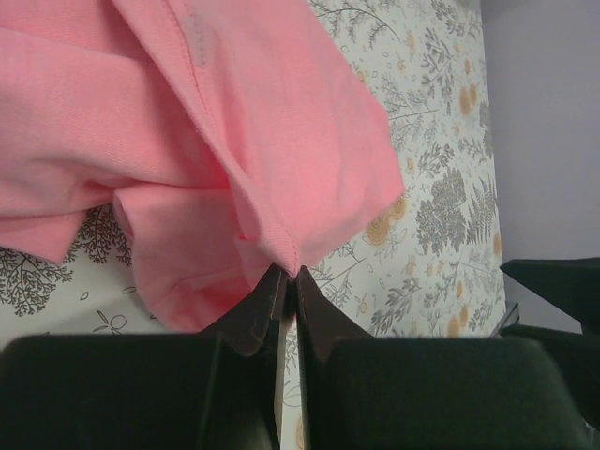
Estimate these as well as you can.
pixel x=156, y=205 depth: 14.2 cm
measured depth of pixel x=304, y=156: 17.9 cm
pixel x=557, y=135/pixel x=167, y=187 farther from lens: Pixel x=557, y=135
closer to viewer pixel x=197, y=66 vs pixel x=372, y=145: Pixel x=197, y=66
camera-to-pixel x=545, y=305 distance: 62.8 cm
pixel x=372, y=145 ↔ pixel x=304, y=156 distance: 8.9 cm
